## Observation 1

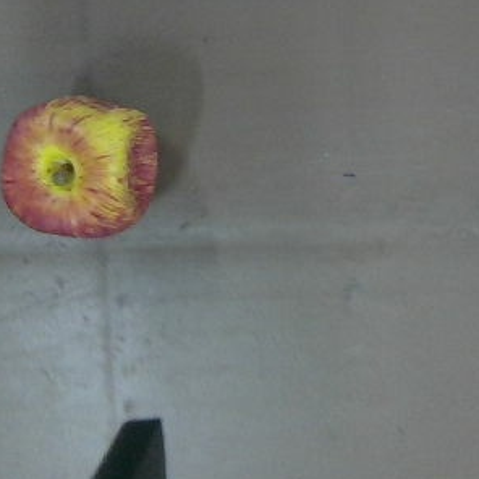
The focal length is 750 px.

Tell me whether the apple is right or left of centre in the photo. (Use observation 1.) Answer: left
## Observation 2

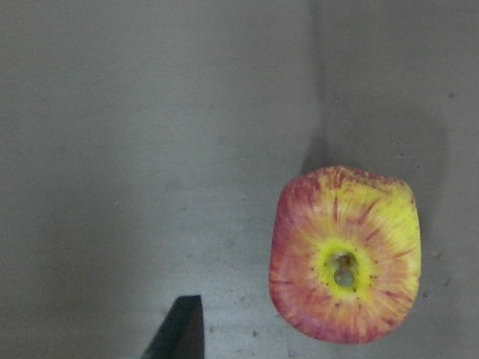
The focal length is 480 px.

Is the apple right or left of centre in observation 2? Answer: right
